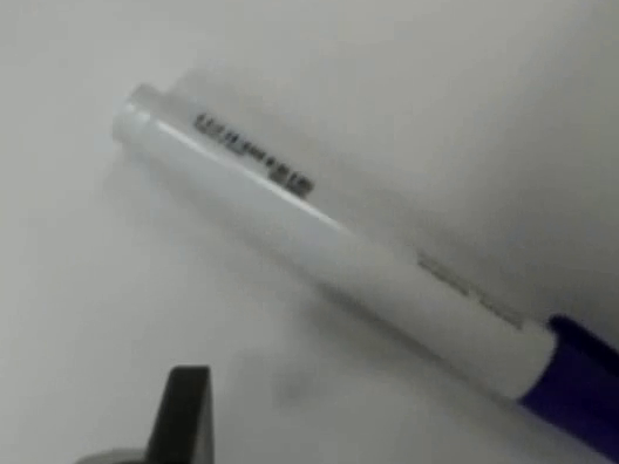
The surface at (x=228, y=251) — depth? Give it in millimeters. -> The surface at (x=228, y=251) sits about 183mm away.
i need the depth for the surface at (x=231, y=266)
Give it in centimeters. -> 18.3cm.
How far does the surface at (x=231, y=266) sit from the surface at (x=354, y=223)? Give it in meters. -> Roughly 0.029m in a straight line.
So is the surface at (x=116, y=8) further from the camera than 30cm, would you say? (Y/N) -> N.
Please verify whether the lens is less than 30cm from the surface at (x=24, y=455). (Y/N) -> Y.
